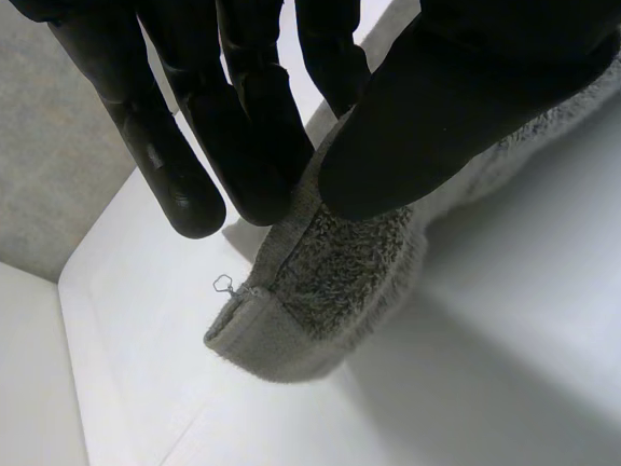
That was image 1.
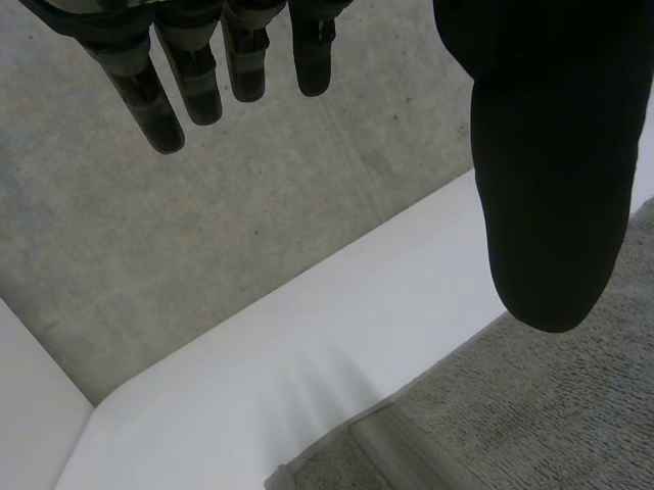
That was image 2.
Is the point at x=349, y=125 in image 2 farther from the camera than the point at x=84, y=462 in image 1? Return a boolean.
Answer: True
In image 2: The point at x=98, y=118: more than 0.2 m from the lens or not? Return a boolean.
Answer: True
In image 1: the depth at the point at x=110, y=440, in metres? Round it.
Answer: 0.42
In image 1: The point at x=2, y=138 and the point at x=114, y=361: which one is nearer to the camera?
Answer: point at x=114, y=361
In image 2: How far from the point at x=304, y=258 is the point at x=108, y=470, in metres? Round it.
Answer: 0.39
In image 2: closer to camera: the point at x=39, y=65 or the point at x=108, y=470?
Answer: point at x=108, y=470
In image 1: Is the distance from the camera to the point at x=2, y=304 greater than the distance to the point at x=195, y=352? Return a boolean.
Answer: True
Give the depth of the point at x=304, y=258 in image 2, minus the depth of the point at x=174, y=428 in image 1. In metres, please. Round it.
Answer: 0.32
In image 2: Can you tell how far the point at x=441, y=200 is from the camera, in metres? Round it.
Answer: 0.69
